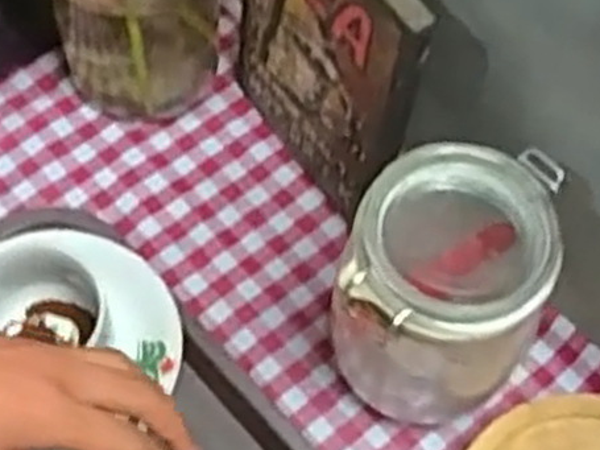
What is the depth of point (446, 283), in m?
0.509
